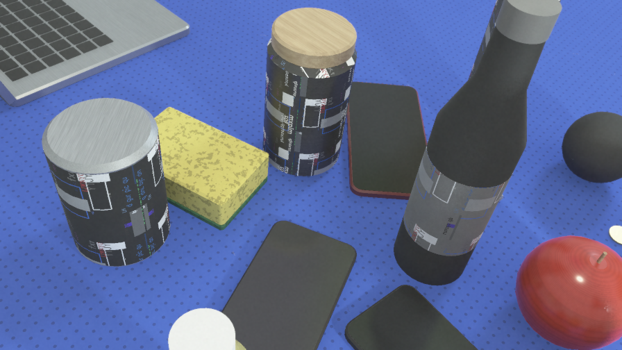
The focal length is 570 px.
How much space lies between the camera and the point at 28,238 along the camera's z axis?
0.448 meters

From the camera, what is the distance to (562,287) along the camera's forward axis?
38.5 cm

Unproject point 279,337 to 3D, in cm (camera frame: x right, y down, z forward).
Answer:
(-2.2, 11.4, 40.1)

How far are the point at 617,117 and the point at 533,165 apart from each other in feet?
0.278

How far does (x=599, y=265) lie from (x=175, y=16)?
1.666 ft

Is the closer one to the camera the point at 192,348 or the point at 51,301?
the point at 192,348

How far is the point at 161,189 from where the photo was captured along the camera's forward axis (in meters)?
0.417

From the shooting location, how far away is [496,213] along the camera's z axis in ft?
1.683

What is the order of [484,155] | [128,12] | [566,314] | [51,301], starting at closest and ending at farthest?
[484,155] < [566,314] < [51,301] < [128,12]

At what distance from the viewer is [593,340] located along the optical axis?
38.6 cm

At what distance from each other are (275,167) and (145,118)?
0.152m

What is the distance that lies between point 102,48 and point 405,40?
1.137ft

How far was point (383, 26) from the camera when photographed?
713 millimetres

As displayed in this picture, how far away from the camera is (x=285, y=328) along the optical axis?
407 millimetres

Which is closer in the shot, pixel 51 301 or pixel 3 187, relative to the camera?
pixel 51 301

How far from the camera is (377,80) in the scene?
63.3 centimetres

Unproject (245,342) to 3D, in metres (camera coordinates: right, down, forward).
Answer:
(-0.045, 0.116, 0.397)
